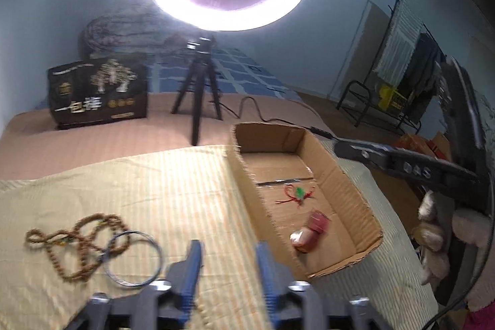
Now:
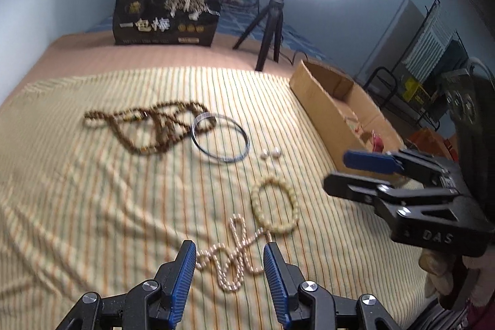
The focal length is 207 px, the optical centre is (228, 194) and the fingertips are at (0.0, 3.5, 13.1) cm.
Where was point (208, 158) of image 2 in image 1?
[122, 284]
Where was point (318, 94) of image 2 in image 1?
[244, 177]
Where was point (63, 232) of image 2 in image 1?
out of view
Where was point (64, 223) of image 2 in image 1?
out of view
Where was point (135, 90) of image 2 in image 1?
[64, 199]
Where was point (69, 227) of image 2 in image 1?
out of view
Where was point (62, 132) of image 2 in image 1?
[14, 250]
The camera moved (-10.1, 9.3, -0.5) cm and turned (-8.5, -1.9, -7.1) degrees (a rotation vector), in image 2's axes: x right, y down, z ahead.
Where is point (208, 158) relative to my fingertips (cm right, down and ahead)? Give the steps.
Same point in image 1: (122, 284)
Lens distortion: too large to triangulate
Estimated depth ≈ 21.5 cm
Right of the camera = (x − centre x) × depth ÷ focal length = (208 − 228) × 21.5 ÷ 207 = -2.1 cm
Down from the camera = (y − centre y) × depth ÷ focal length = (158 − 194) × 21.5 ÷ 207 = -3.7 cm
From the fingertips = (right, down, depth) − fingertips = (-2.1, -3.7, 21.5) − (0.0, 3.5, 13.1) = (-2.1, -7.2, 8.4) cm
Between the fingers? no
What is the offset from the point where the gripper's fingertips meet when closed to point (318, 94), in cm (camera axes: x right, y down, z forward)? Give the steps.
Same point in image 1: (244, 177)
Lens distortion: too large to triangulate
Estimated depth ≈ 26.4 cm
Right of the camera ≈ 13.6 cm
Down from the camera ≈ -15.2 cm
From the fingertips = (right, down, depth) − fingertips = (13.6, -15.2, 26.4) − (0.0, 3.5, 13.1) = (13.6, -18.7, 13.3) cm
Between the fingers? no
